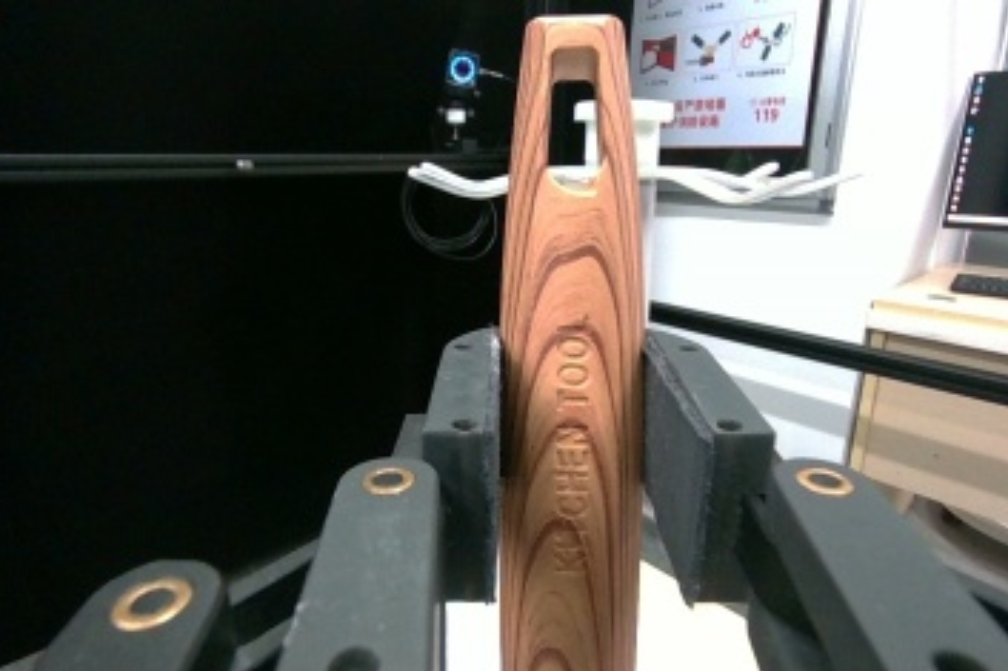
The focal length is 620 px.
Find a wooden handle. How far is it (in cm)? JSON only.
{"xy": [572, 315], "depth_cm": 9.6}
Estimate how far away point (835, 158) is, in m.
1.26
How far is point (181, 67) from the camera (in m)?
1.06
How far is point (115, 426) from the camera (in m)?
1.13
